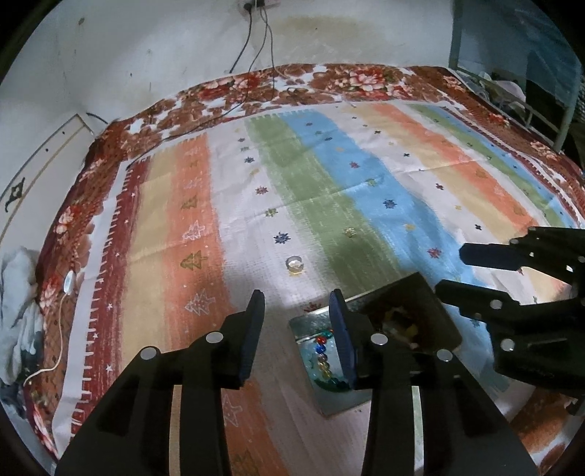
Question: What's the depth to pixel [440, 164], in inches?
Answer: Somewhere near 16.8 in.

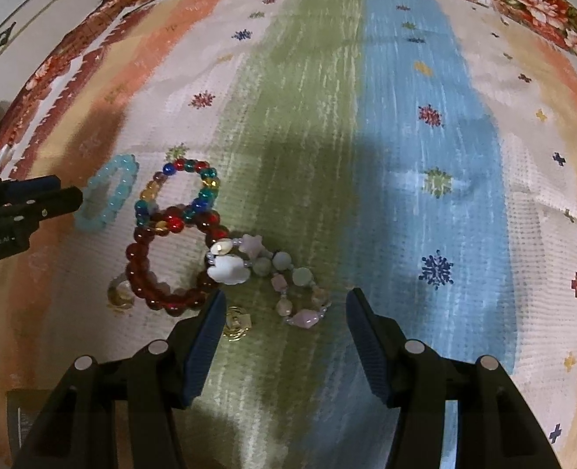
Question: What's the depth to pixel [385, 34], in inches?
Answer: Somewhere near 8.6 in.

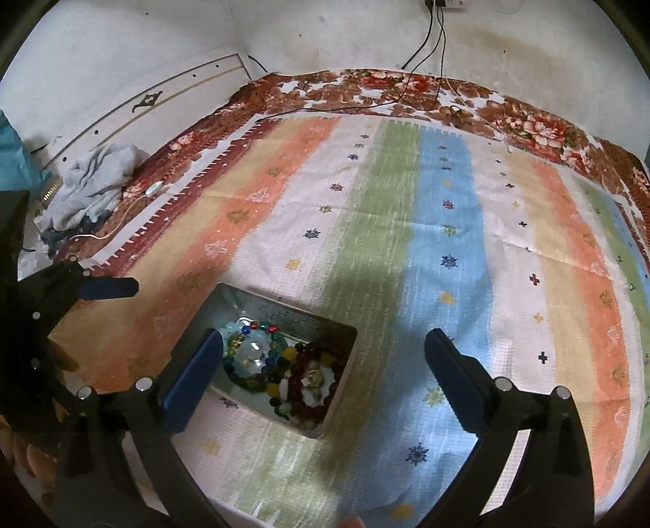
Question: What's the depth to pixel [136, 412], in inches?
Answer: Somewhere near 2.0 in.

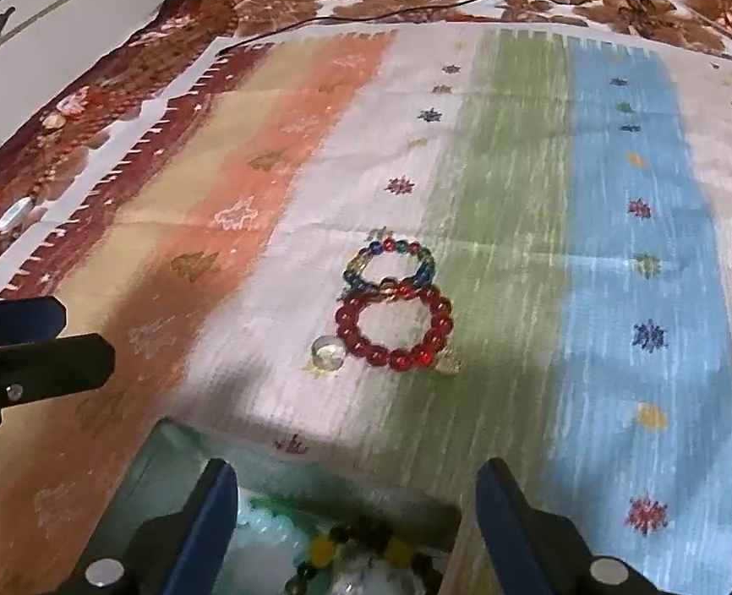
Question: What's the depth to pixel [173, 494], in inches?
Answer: Somewhere near 9.1 in.

